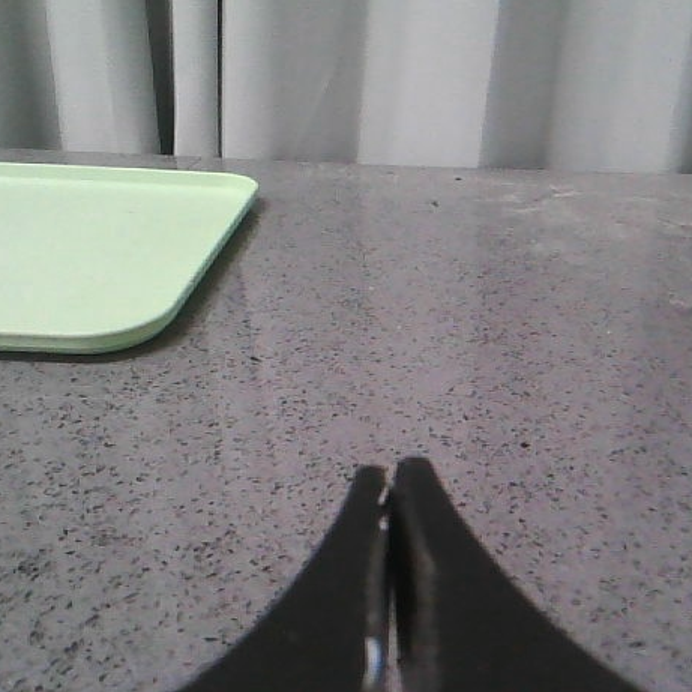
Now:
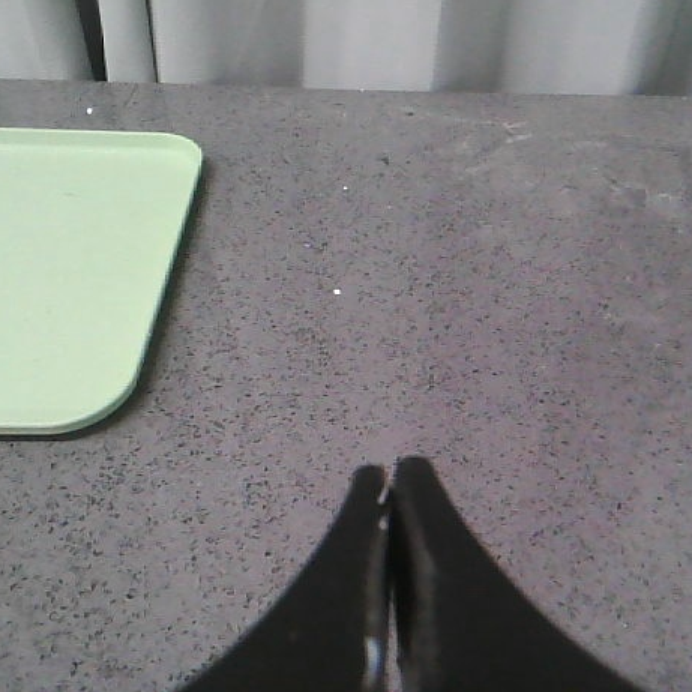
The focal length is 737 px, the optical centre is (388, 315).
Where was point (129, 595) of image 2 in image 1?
[138, 478]
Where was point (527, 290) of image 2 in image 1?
[584, 283]
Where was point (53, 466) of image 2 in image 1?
[73, 380]
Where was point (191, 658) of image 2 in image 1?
[202, 532]
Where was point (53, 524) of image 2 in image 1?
[63, 421]
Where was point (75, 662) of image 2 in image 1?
[65, 530]
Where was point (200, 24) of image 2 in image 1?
[264, 103]
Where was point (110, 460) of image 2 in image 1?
[134, 378]
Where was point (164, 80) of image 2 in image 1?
[226, 156]
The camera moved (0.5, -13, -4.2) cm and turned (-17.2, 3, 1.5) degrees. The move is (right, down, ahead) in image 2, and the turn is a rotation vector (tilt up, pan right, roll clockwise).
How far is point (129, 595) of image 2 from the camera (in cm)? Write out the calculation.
In image 1: (138, 478)
Lens distortion: small
Corrected for the turn = (138, 478) rotated by (17.2, -3, -1.5) degrees = (101, 262)
Parallax in y = 262 - 595 = -333 px
Pixels from centre = 262 - 315 = -53 px
Depth = (focal length × move down - pixels from centre × move ahead) / parallax = (737 × (-13) - (-53) × (-4.2)) / (-333) = (-9581 - 222.6) / (-333) = -9803.6 / (-333) = 29.4 cm
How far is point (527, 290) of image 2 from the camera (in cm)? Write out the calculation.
In image 1: (584, 283)
Lens distortion: small
Corrected for the turn = (584, 283) rotated by (17.2, -3, -1.5) degrees = (550, 48)
Parallax in y = 48 - 290 = -242 px
Pixels from centre = 48 - 315 = -267 px
Depth = (focal length × move down - pixels from centre × move ahead) / parallax = (737 × (-13) - (-267) × (-4.2)) / (-242) = (-9581 - 1121.4) / (-242) = -10702.4 / (-242) = 44.2 cm
